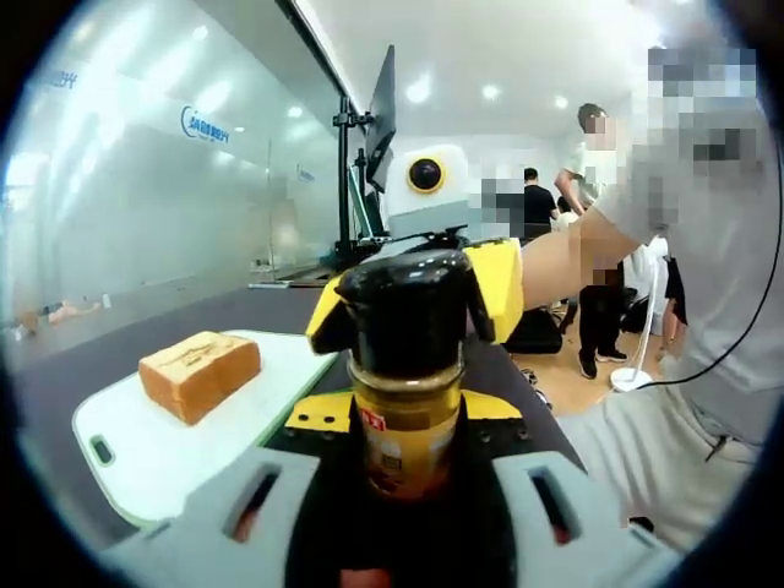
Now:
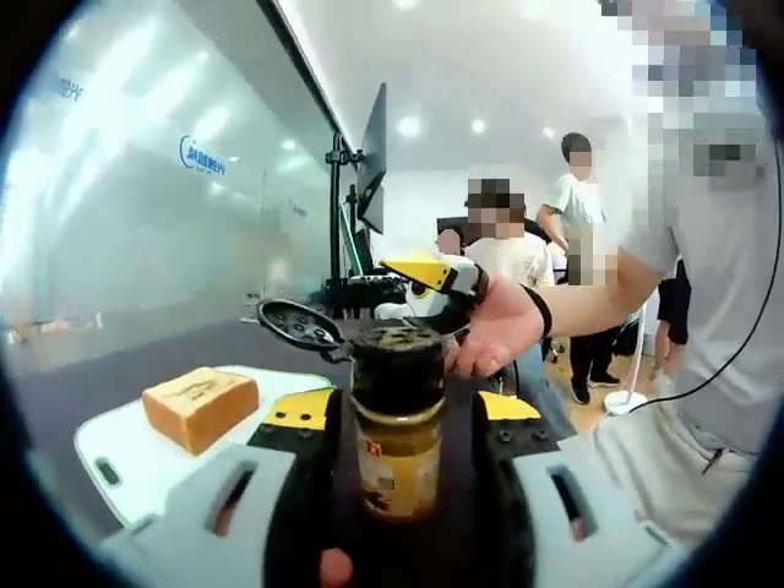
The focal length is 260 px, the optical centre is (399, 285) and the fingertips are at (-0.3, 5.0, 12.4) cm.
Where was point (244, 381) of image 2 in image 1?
[244, 343]
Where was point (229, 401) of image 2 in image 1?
[227, 365]
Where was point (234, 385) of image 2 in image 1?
[233, 348]
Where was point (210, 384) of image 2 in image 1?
[208, 348]
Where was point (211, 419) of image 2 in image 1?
[206, 386]
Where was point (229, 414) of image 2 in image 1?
[227, 380]
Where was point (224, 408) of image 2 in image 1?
[221, 373]
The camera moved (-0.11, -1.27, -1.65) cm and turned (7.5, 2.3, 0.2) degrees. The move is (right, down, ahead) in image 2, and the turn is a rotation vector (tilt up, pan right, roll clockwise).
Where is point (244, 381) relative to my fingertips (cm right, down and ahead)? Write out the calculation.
Match in image 1: (244, 343)
Lens distortion: too large to triangulate
Depth by eye ~ 20.5 cm
Right of the camera ~ -15.0 cm
Down from the camera ~ 9.3 cm
Offset = (right, down, depth) - fingertips = (-15.0, 9.3, 20.5) - (-0.3, 5.0, 12.4) = (-14.7, 4.3, 8.1) cm
Between the fingers? no
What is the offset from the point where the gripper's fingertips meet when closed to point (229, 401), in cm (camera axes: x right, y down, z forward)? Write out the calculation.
Match in image 1: (227, 365)
Lens distortion: too large to triangulate
Depth by eye ~ 17.7 cm
Right of the camera ~ -15.1 cm
Down from the camera ~ 10.3 cm
Offset = (right, down, depth) - fingertips = (-15.1, 10.3, 17.7) - (-0.3, 5.0, 12.4) = (-14.8, 5.3, 5.3) cm
Between the fingers? no
